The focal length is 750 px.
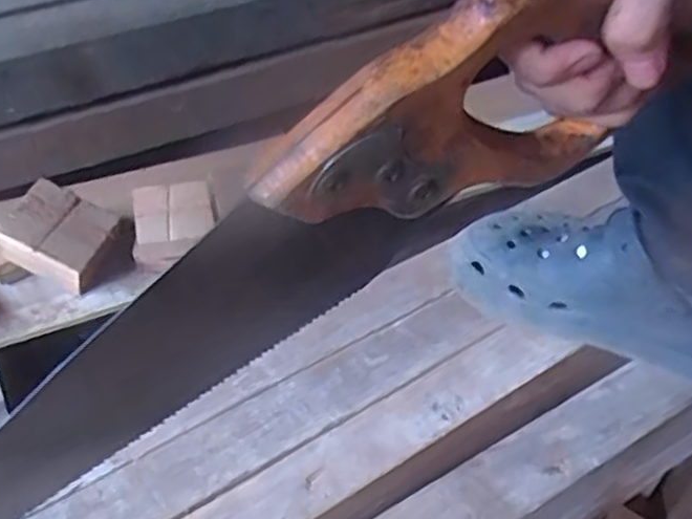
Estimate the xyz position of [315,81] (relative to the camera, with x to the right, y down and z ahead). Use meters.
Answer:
(-0.047, -0.258, 1.118)

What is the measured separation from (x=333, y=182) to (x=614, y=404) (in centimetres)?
35.6

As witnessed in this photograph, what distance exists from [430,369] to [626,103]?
0.946 feet

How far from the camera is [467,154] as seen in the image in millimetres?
320

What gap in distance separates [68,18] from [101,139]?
0.510ft

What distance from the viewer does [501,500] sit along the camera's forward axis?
48.4 centimetres

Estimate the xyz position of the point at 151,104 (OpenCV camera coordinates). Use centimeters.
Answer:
(-26.0, -20.5, 100.3)

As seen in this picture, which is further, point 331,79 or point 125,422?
point 331,79

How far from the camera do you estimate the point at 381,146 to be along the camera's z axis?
287 mm

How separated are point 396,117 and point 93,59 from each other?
758mm

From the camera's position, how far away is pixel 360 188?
299 millimetres

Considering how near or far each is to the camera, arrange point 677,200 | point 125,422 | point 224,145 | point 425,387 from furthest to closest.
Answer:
1. point 224,145
2. point 425,387
3. point 677,200
4. point 125,422

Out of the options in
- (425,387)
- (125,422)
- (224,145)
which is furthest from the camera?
(224,145)

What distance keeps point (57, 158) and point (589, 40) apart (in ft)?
2.676

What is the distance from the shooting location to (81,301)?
80.0 centimetres

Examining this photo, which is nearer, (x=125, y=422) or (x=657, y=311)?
(x=125, y=422)

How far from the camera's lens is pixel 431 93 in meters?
0.279

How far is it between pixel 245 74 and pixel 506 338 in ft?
2.039

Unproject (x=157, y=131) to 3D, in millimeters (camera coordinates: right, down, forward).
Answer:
(-258, -173, 1026)

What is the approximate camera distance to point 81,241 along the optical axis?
78.7 centimetres

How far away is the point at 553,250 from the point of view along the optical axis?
22.38 inches

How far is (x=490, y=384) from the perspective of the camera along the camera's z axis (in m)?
0.559
